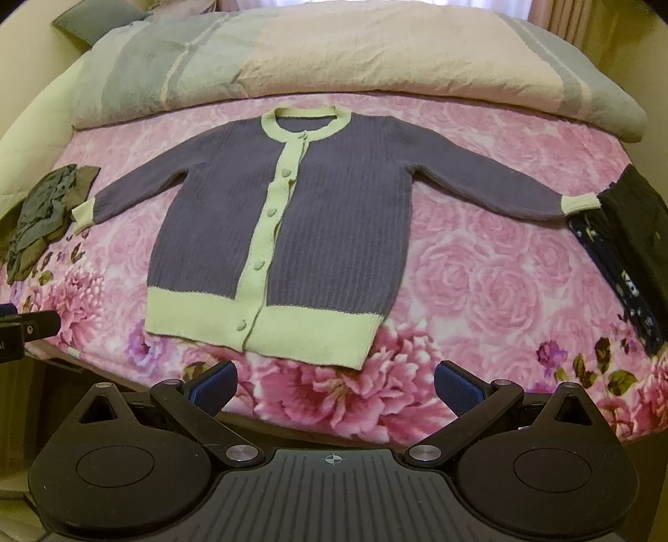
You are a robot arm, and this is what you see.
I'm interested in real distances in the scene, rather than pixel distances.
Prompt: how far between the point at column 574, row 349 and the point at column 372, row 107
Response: Looks like 26.0 in.

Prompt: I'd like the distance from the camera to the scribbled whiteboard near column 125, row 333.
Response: I can't find the scribbled whiteboard in this picture.

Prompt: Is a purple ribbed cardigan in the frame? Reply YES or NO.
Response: YES

